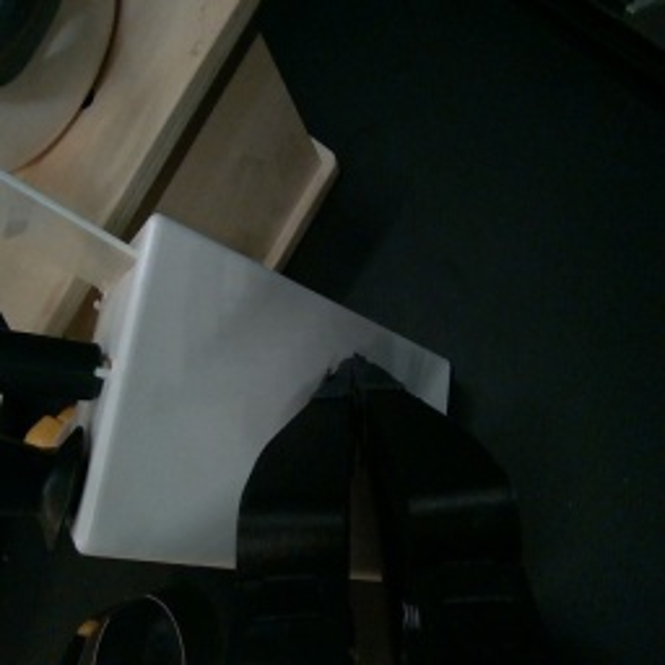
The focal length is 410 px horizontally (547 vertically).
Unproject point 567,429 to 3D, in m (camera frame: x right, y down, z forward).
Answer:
(0.101, 0.033, 0.177)

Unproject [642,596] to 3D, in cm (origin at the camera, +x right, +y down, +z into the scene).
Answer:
(11.8, 7.6, 15.4)

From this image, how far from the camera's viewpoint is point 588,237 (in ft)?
0.632

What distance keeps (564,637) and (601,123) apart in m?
0.180

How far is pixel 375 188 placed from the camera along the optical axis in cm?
24.0

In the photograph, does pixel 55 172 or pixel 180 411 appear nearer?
pixel 180 411

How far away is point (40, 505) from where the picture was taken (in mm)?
100

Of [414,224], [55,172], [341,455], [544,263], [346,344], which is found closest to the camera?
[341,455]

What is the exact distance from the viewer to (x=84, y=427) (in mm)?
108

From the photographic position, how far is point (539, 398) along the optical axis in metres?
0.183

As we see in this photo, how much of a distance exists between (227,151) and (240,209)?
2.6 cm

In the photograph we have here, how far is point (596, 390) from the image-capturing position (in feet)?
0.578

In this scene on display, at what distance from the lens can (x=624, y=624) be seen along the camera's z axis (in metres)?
0.154

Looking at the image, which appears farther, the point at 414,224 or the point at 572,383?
the point at 414,224

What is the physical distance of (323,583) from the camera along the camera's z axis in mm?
71

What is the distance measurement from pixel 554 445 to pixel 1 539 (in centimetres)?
34.6

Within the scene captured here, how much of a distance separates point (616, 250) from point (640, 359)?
0.130 ft

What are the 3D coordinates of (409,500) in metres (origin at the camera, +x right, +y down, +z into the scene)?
(0.013, 0.023, 0.074)

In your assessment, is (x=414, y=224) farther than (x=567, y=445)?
Yes

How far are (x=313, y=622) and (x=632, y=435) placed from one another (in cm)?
16.2

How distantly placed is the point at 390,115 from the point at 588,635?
0.219 metres

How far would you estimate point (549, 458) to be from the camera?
0.176 m

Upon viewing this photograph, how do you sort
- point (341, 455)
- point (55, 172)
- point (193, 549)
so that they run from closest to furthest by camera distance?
point (341, 455), point (193, 549), point (55, 172)
